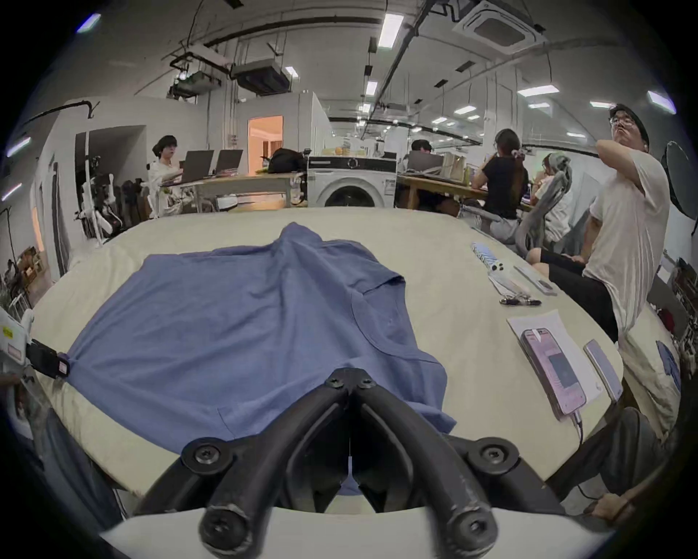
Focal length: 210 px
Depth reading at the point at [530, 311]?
31.7 centimetres
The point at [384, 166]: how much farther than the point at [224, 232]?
56.8 centimetres
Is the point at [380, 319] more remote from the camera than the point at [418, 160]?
nope
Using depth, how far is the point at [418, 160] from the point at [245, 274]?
162.6 centimetres
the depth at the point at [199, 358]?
20.1 centimetres
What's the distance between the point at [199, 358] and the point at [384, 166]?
135.3 centimetres
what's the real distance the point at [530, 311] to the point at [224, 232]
89.5 centimetres
